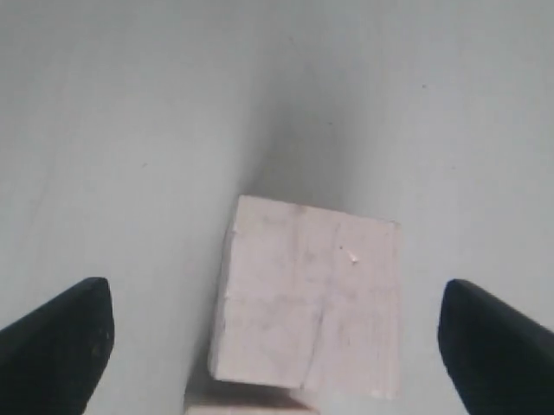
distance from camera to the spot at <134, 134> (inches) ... 10.9
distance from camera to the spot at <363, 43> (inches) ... 13.2
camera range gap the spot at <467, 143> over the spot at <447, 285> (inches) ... 8.2
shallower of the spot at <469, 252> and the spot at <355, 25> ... spot at <469, 252>
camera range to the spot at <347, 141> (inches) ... 12.0
